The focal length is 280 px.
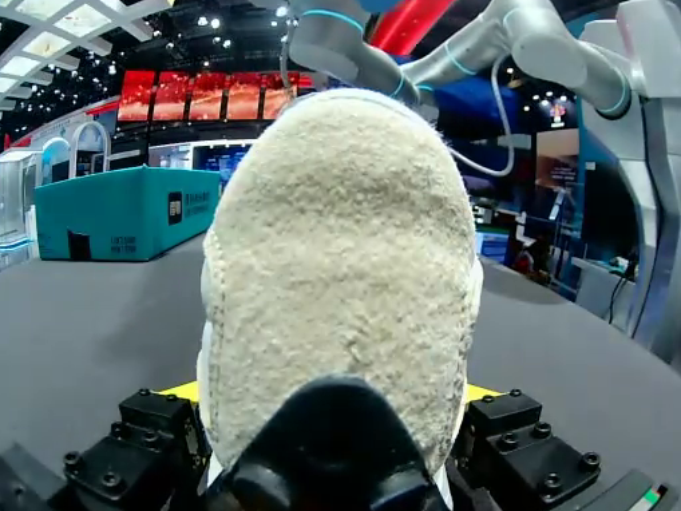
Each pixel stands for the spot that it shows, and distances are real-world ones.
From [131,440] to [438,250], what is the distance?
9.0 cm

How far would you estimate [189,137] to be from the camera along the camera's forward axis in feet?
15.05

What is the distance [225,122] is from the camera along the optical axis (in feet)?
15.40

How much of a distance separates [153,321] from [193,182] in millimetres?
393

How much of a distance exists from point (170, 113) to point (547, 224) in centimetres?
654.9

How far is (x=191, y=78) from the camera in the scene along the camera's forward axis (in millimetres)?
4215

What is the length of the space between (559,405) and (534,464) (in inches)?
4.91

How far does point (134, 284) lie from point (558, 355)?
43.3 centimetres

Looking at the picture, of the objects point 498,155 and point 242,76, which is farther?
point 242,76

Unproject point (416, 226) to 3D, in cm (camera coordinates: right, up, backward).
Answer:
(1.7, 0.6, -6.1)

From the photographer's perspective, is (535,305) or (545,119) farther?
(545,119)

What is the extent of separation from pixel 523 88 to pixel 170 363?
15.202ft

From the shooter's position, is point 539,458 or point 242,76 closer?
point 539,458

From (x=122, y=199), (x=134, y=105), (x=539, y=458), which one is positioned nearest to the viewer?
(x=539, y=458)

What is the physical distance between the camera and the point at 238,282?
2.25 inches

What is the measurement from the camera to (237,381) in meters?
0.05

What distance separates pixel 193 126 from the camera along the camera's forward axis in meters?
4.55

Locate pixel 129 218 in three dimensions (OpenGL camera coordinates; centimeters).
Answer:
(-30.7, 6.1, -32.7)

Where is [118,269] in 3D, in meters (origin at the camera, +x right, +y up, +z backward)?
(-0.312, -0.012, -0.308)

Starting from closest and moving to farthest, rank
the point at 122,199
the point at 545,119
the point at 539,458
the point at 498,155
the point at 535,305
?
the point at 539,458 → the point at 535,305 → the point at 122,199 → the point at 498,155 → the point at 545,119

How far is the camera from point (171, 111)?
14.205 feet

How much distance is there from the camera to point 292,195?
59 millimetres

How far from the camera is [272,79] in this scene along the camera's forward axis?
4.69 m
